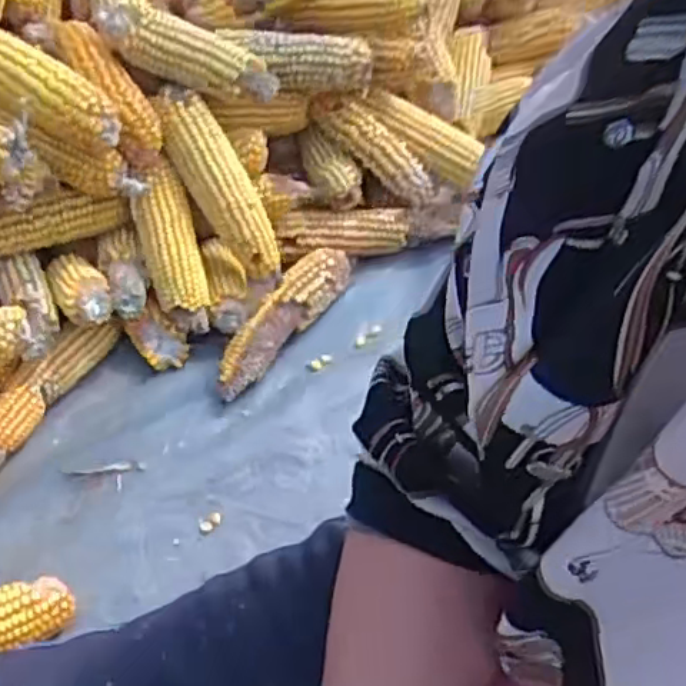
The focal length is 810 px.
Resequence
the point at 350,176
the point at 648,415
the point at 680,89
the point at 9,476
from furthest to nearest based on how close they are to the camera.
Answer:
1. the point at 350,176
2. the point at 9,476
3. the point at 648,415
4. the point at 680,89

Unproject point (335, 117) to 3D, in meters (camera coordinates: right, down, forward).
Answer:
(-0.014, -0.217, 0.815)

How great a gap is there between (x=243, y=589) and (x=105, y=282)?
0.33 meters

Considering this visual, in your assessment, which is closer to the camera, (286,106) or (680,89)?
(680,89)

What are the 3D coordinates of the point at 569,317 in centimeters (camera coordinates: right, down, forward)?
(6.4, -0.7, 25.8)

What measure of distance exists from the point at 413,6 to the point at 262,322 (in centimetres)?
33.4

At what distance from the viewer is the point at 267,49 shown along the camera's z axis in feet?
2.48

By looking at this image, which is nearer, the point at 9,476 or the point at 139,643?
the point at 139,643

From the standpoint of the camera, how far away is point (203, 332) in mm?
762

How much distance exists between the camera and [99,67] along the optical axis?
691 mm

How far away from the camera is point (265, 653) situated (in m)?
0.47

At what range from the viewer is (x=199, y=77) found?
723 millimetres

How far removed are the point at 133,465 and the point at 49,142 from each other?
292mm

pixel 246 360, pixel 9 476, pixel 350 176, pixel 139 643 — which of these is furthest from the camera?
pixel 350 176

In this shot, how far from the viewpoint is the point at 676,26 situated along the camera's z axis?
229 millimetres

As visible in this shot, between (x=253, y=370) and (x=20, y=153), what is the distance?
0.28m

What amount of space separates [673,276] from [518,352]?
0.06 m

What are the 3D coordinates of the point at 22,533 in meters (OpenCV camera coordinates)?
(-0.276, 0.164, 0.652)

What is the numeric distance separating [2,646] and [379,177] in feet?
1.82

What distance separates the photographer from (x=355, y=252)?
0.84 meters

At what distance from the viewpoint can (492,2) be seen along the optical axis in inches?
38.61

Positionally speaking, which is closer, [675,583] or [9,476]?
[675,583]

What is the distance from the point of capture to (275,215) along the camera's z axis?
0.82m
